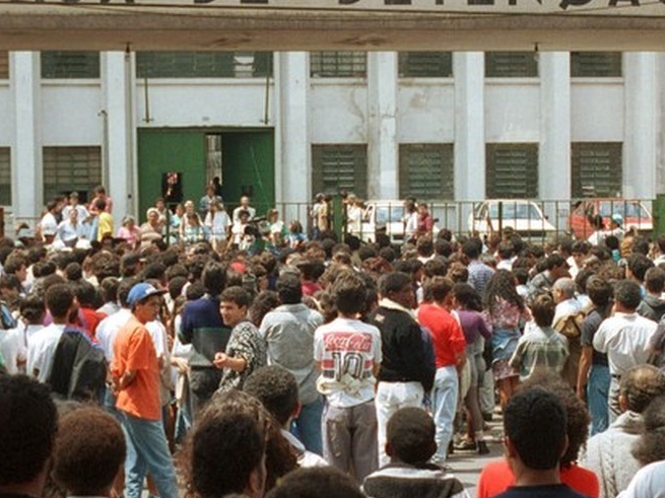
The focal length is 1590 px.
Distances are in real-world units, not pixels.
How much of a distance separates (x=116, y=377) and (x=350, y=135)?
34.5 meters

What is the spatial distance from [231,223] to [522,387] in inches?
1052

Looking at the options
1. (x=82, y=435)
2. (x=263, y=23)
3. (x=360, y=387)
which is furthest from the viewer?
(x=263, y=23)

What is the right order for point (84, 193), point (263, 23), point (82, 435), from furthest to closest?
point (84, 193) → point (263, 23) → point (82, 435)

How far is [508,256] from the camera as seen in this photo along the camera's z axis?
19005 millimetres

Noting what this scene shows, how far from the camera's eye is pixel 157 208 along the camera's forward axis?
33796 mm

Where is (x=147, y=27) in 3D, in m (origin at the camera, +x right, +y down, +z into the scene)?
(-2.96, -3.55, 25.33)

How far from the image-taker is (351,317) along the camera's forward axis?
11.7 m

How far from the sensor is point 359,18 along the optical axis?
25946mm

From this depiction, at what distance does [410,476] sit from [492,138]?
132 feet

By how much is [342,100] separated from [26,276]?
93.1 ft

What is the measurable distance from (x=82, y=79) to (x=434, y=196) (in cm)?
1072

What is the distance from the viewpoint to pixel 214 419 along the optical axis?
227 inches

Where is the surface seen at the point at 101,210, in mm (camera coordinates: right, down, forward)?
(-4215, -702, 28803)

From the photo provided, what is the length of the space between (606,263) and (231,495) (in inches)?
496

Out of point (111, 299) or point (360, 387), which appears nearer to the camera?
point (360, 387)

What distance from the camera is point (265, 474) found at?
5.96 m

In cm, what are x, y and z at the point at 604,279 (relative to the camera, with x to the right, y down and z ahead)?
(244, 27, 1426)

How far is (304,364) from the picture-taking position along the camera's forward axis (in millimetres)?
12252

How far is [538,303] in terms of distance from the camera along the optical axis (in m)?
13.6

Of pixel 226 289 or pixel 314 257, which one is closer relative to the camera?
pixel 226 289

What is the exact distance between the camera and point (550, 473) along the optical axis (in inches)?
223

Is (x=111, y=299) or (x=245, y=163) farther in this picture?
(x=245, y=163)
